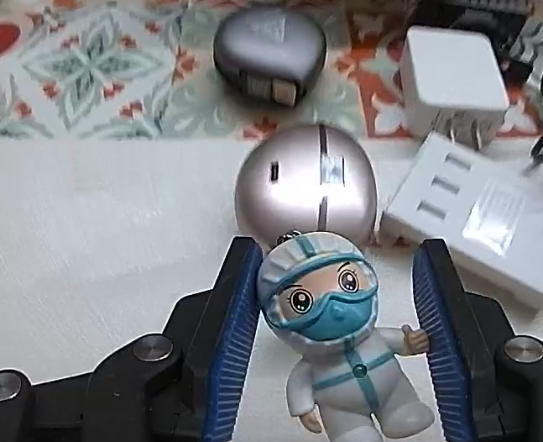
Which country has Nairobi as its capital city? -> Nairobi is the capital city of Kenya.
which one is more distant the small masked figurine at 340,334 or point 211,135 -> Point 211,135.
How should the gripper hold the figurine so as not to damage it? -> Gently, around its body.
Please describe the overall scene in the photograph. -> A robotic gripper with black and blue fingers is positioned around a small figurine dressed in white and teal with a face mask. Behind it are two rounded, metallic-looking objects, a white plug adapter and a white power strip. They rest on a pale surface bordered by a colourful patterned area.
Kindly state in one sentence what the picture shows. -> The picture shows a masked toy figure between the fingers of a gripper, with several small objects on the surface behind it.
